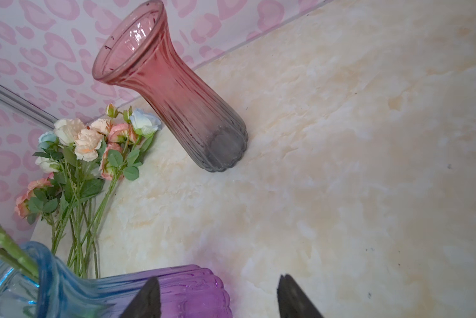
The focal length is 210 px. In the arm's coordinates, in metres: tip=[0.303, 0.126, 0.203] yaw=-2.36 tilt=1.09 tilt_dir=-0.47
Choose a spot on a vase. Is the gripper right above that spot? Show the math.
Vase: at (138, 62)
Going straight down, the gripper lands at: (304, 295)
Error right in the picture ≈ -0.069 m
Error up in the picture ≈ 0.171 m
Picture right, in the arm's axes = (cos(yaw), sin(yaw)) = (cos(-2.36), sin(-2.36)) = (-0.710, -0.704)
Picture up, in the arm's axes = (-sin(yaw), cos(yaw)) = (0.704, -0.710)
Move = error right × picture right + error up × picture up = -0.069 × (-0.710, -0.704) + 0.171 × (0.704, -0.710) = (0.169, -0.073) m
Goal = tip + move = (0.303, 0.126) + (0.169, -0.073) = (0.472, 0.053) m
Length of the move = √(0.169² + (-0.073)²) = 0.184 m
Lined up (within 0.02 m)? 0.184 ≥ 0.02, so no
